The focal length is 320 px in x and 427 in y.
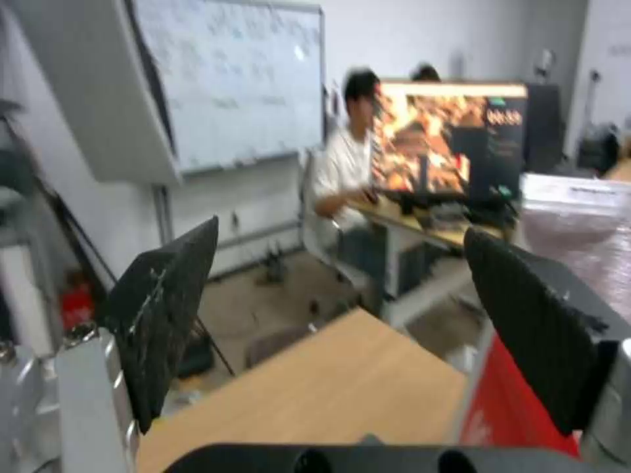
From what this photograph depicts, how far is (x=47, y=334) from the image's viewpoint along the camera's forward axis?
1.414 meters

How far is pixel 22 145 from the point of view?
200.2 cm

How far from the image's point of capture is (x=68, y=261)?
2.378m

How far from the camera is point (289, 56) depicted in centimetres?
314.1

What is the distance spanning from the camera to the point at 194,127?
268.6 centimetres

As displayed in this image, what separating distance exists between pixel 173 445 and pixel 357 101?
1.889 metres

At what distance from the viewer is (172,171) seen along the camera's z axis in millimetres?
1464

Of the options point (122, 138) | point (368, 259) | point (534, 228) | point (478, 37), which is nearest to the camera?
point (534, 228)

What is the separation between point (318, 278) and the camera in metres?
3.253

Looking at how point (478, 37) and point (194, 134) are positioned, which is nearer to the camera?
point (194, 134)

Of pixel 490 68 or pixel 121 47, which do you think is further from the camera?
pixel 490 68

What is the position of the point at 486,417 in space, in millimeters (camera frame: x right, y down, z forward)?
(131, 103, 243)

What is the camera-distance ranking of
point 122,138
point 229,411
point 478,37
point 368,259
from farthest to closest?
point 478,37 > point 368,259 > point 122,138 > point 229,411

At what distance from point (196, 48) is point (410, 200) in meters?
2.020

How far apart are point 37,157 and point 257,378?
249.1 cm

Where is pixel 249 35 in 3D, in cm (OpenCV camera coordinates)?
(-58.1, -135.0, 283.6)

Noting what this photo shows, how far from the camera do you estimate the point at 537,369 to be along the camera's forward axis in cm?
8.8

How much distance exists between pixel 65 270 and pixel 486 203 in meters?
2.807

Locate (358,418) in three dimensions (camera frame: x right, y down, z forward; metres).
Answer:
(0.079, 0.243, 0.578)

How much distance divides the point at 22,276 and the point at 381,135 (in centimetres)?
156.4

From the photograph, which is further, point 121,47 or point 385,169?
point 385,169

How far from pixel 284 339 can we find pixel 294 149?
2.263 metres

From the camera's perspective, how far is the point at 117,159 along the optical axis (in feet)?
4.972
